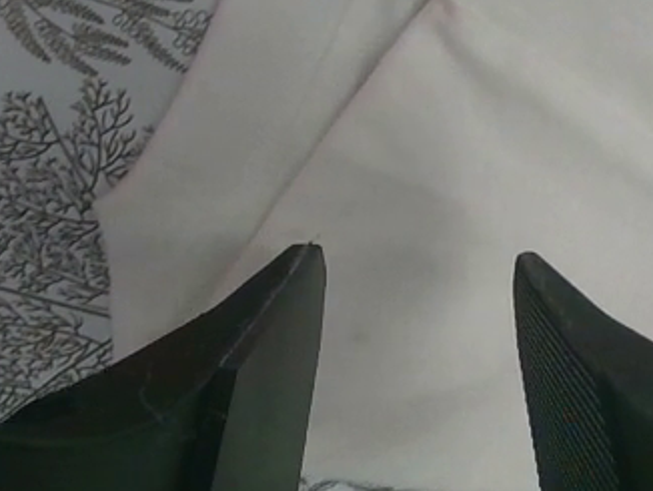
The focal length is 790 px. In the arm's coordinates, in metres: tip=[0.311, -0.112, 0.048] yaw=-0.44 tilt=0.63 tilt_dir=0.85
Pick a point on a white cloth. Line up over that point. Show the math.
White cloth: at (631, 97)
Spot straight below the gripper: (385, 212)
Offset right in the picture ≈ 0.059 m
Offset up in the picture ≈ 0.025 m
Picture right, in the arm's axes = (cos(yaw), sin(yaw)) = (cos(-0.44), sin(-0.44)) = (0.905, -0.426)
Picture up, in the arm's axes = (-sin(yaw), cos(yaw)) = (0.426, 0.905)
Move = offset right × picture right + offset up × picture up = 0.059 × (0.905, -0.426) + 0.025 × (0.426, 0.905) = (0.064, -0.003) m
Goal = tip + move = (0.311, -0.112) + (0.064, -0.003) = (0.375, -0.115) m
Distance to move = √(0.064² + (-0.003)²) = 0.064 m
Lined up to begin with (within 0.02 m)? 0.064 ≥ 0.02, so no
